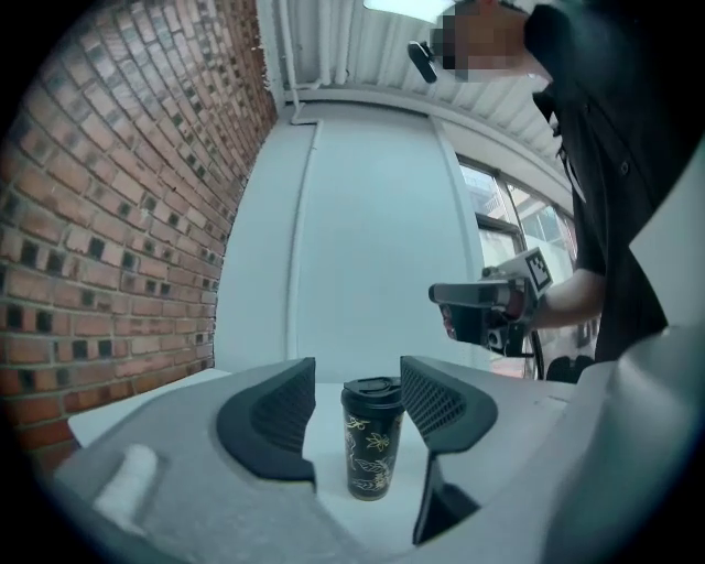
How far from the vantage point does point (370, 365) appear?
65.7 cm

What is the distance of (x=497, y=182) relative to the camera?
141.0 centimetres

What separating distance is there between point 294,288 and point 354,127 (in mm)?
1185

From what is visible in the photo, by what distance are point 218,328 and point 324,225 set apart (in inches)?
27.79

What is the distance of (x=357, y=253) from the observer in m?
0.750

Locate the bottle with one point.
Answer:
[371, 456]

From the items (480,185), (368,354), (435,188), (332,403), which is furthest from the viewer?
(480,185)

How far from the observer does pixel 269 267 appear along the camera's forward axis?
70.5cm

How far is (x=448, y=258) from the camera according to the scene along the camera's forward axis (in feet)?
2.583

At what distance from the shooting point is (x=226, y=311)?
0.649m

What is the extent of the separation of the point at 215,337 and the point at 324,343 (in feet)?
1.733

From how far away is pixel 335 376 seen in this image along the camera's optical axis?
63.7cm

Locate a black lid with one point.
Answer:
[372,389]

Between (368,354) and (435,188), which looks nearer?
(368,354)

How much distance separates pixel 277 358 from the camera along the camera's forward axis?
62.7cm

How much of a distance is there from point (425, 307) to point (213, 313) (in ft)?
3.228

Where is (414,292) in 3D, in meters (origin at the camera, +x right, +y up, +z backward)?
(0.270, -0.067, -0.735)

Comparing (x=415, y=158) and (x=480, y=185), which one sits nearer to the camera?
(x=415, y=158)

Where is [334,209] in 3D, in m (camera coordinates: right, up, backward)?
(-0.106, 0.339, -0.787)
